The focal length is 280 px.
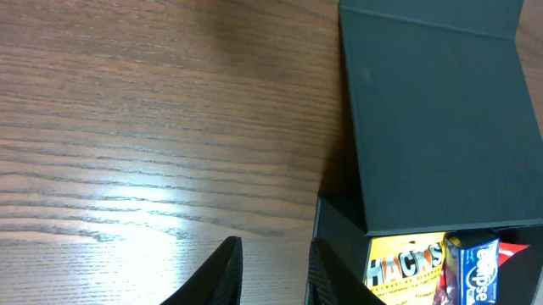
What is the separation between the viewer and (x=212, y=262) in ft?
0.238

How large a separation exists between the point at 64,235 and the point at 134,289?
0.238 feet

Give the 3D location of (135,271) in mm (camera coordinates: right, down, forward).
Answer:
(-118, 101, 231)

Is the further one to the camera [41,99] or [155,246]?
[155,246]

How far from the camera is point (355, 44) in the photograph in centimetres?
22.1

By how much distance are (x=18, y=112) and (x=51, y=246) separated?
0.103 metres

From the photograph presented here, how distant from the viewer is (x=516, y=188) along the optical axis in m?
0.228

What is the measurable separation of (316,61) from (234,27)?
7.2 centimetres

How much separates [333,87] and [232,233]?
0.516 feet

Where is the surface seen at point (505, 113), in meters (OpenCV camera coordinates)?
(0.211, -0.036, 0.249)

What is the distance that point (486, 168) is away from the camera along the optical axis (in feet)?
0.738

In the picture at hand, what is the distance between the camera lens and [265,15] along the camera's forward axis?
0.212m

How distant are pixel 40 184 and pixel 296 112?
20.1cm

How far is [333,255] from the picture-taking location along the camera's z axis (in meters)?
0.078

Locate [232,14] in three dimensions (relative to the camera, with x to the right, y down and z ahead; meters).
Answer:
(-0.032, -0.104, 0.206)

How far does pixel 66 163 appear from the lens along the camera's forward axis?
7.83 inches

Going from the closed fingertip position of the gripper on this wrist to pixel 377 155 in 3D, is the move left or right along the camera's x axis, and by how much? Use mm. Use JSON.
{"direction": "right", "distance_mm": 75}

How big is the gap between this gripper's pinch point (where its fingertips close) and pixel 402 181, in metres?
0.140

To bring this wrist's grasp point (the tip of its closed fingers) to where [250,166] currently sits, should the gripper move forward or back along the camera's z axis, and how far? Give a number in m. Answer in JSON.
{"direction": "forward", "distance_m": 0.142}

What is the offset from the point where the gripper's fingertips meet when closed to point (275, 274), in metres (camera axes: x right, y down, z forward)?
(0.002, 0.086, 0.174)

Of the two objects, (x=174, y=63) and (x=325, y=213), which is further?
(x=325, y=213)

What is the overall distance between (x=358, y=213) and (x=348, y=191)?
0.168 feet

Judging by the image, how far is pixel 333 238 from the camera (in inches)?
9.29

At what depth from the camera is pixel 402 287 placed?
0.231 meters

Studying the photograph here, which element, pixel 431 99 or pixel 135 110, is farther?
pixel 431 99
